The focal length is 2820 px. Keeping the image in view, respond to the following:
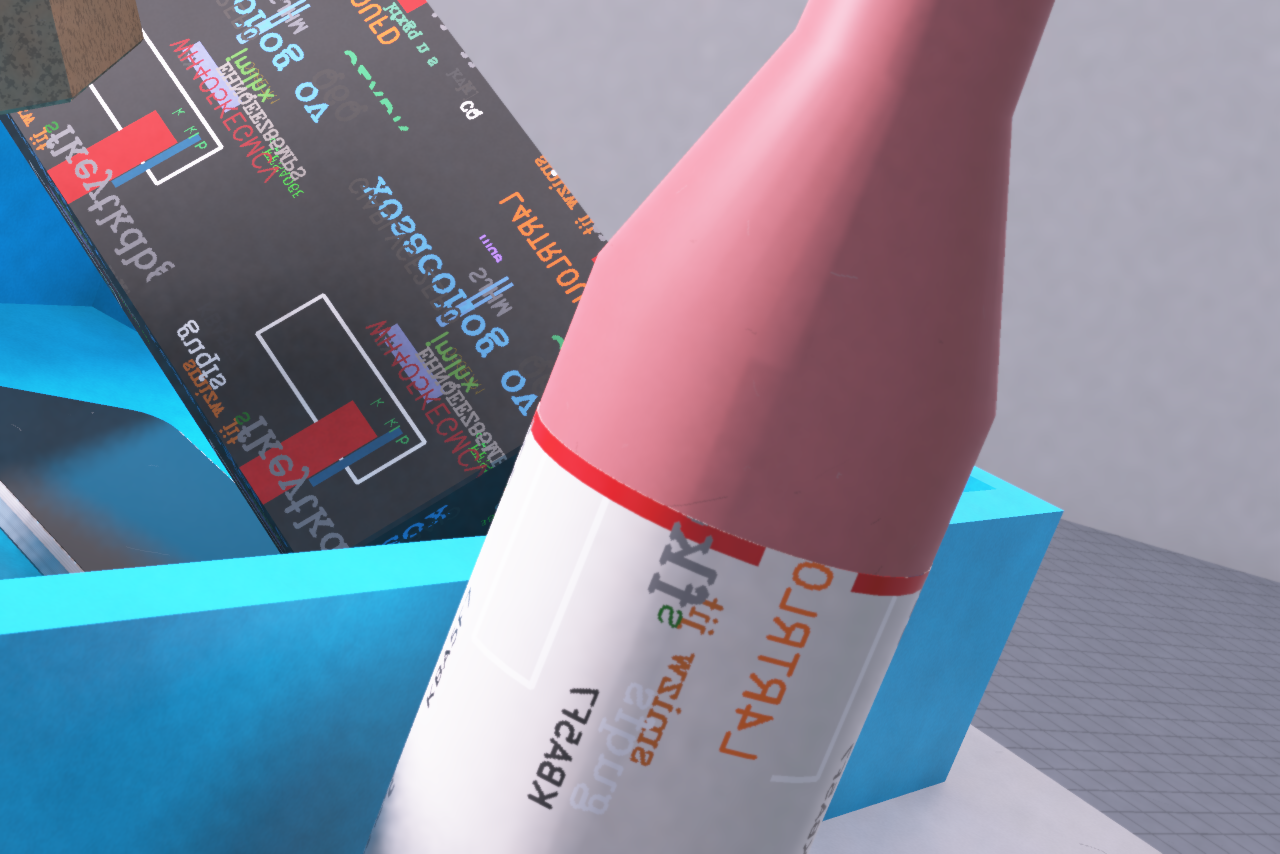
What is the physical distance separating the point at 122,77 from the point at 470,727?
275 mm

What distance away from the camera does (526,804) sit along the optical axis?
38.1 cm

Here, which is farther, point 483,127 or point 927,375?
point 483,127

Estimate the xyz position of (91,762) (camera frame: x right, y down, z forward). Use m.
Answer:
(-0.074, 0.045, 0.381)

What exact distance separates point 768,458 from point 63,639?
94 millimetres

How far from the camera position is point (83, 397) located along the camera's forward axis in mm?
724

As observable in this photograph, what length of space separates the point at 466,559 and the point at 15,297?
36.2cm

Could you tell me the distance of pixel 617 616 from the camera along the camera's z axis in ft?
1.229

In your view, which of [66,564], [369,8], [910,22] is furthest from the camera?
[369,8]

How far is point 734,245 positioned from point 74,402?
35.1cm

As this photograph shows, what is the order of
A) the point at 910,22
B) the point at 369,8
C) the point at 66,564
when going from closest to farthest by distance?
the point at 910,22 < the point at 66,564 < the point at 369,8

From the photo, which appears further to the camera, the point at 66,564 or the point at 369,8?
the point at 369,8

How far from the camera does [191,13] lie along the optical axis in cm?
62.5

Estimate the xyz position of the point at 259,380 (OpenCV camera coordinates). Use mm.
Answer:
(-79, -10, 583)

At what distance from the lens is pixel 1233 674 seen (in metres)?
3.939

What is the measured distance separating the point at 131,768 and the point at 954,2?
0.153 metres

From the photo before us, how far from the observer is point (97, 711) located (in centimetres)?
37.7

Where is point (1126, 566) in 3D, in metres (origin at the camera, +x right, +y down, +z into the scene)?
(0.753, 0.216, 4.363)

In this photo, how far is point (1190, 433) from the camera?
4.550 meters

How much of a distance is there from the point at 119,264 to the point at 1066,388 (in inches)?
154.43

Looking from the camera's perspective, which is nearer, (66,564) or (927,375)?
(927,375)

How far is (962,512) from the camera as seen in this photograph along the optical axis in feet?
2.099

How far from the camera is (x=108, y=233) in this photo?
1.972 ft
